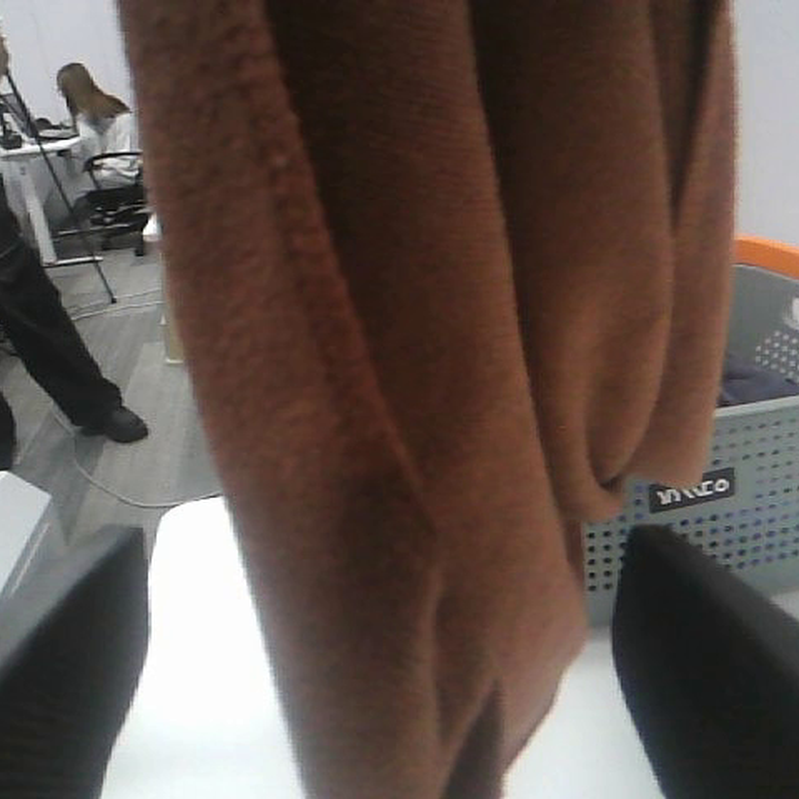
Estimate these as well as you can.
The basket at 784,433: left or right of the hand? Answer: right
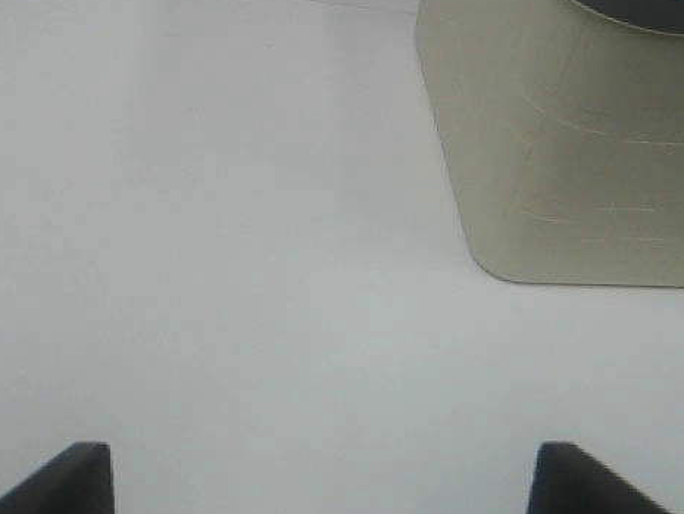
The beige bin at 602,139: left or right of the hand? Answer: right
